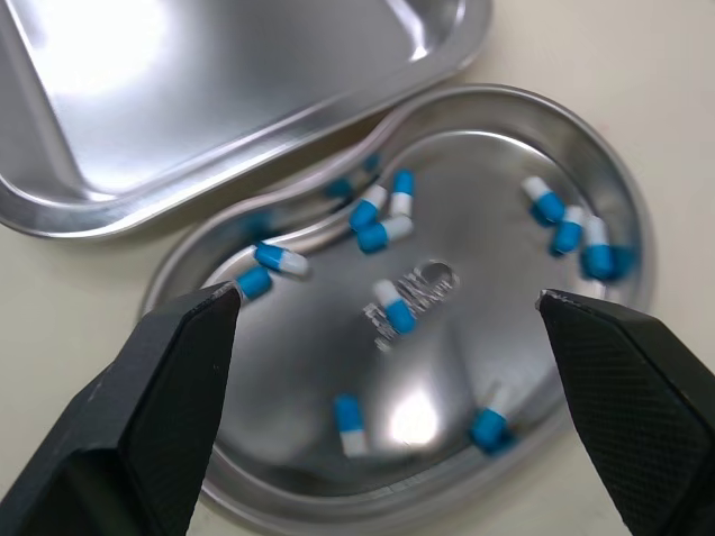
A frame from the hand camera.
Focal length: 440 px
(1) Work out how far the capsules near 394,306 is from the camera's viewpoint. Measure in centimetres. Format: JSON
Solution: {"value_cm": 15.7}
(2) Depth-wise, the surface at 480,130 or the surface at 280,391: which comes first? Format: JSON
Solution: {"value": "surface at 280,391"}
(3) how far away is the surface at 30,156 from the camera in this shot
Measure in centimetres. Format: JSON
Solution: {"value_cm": 16.7}
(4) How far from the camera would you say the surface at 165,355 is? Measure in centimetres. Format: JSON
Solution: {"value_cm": 6.4}
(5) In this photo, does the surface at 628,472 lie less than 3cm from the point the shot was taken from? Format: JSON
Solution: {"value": false}
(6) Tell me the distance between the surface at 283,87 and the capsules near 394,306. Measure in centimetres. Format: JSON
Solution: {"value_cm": 10.8}
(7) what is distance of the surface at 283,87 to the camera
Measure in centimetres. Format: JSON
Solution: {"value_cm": 19.0}
